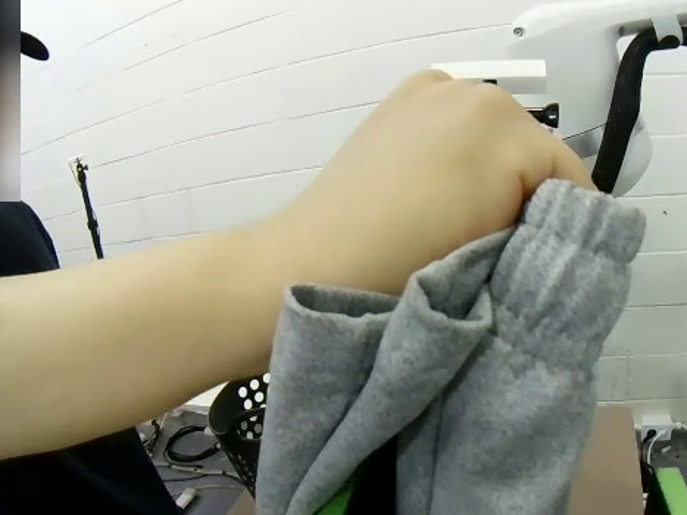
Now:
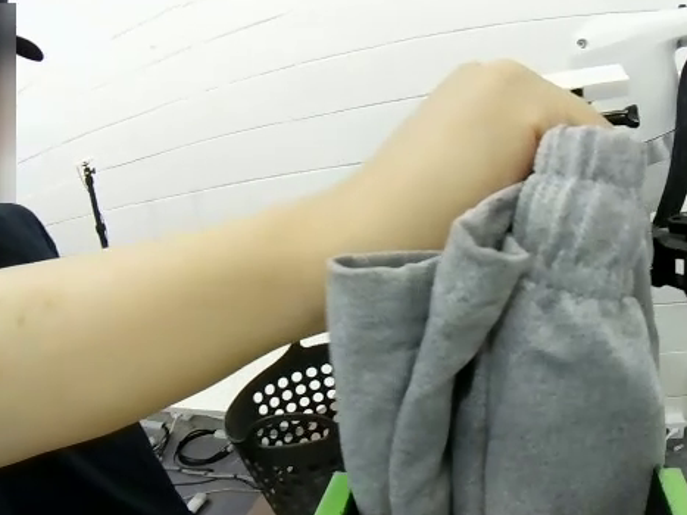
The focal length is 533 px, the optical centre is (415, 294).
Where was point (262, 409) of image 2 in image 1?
[247, 403]
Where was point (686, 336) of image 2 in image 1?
[672, 339]
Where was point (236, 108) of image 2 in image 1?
[228, 106]
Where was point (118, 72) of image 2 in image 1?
[112, 69]
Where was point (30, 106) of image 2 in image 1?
[24, 102]
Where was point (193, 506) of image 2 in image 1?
[182, 502]
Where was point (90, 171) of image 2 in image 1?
[82, 168]
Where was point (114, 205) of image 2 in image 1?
[105, 201]
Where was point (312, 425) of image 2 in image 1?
hidden
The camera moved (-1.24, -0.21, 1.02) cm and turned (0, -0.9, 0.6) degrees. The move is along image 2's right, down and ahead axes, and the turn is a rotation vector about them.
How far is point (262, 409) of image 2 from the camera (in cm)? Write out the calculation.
Same point in image 1: (247, 403)
Lens distortion: too large to triangulate
Estimated depth ≈ 69.5 cm
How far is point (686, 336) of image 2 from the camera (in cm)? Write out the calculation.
Same point in image 1: (672, 339)
Lens distortion: too large to triangulate
Estimated depth ≈ 170.2 cm
